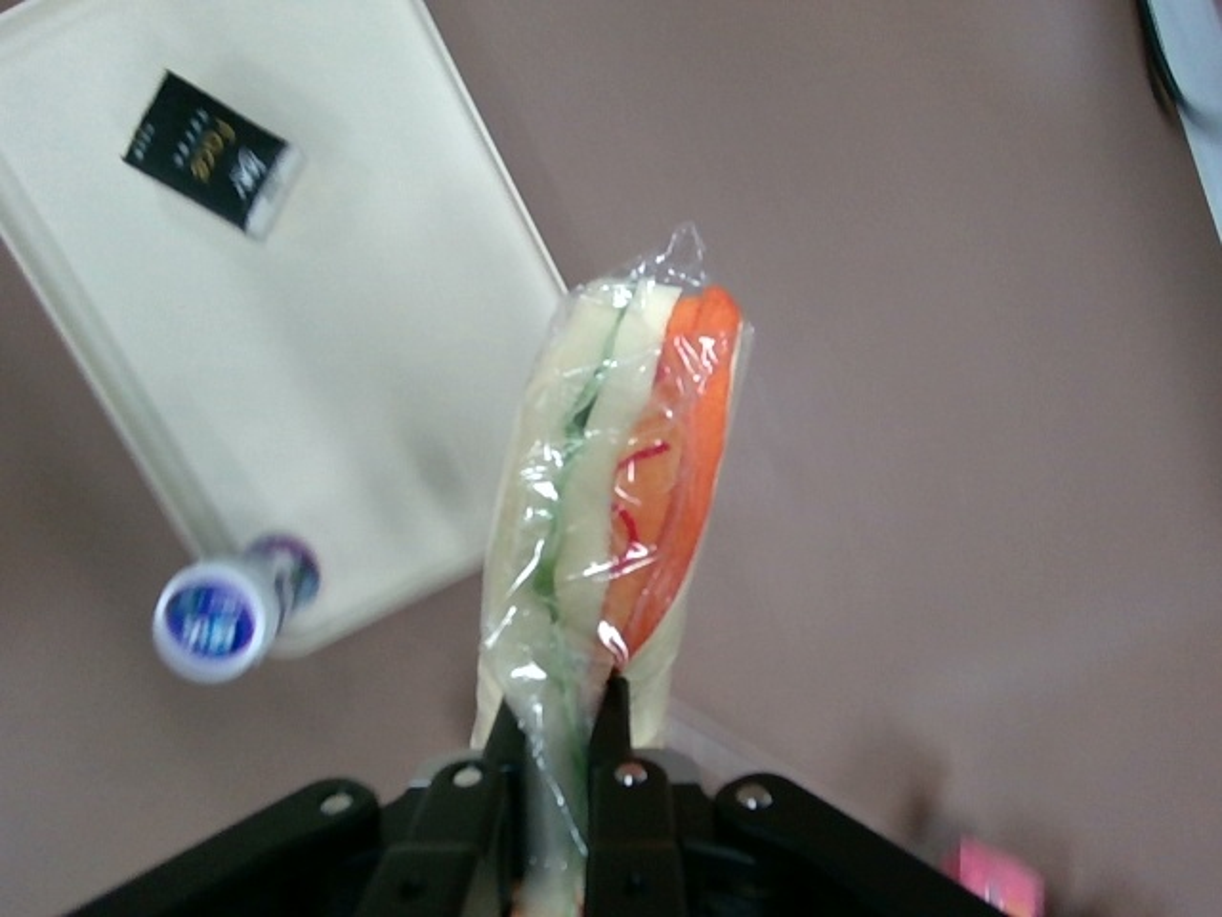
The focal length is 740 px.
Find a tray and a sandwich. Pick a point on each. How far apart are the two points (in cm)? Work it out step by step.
Tray: at (365, 365), depth ≈ 43.1 cm
Sandwich: at (611, 518), depth ≈ 14.5 cm
Offset across the image ≈ 16.2 cm
Depth offset = 43.1 − 14.5 = 28.6 cm
Distance = √(offset across the image² + depth offset²) = √(16.2² + 28.6²) = 32.9 cm
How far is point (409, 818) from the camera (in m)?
0.099
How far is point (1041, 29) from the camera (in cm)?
42.6
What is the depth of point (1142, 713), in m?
0.483
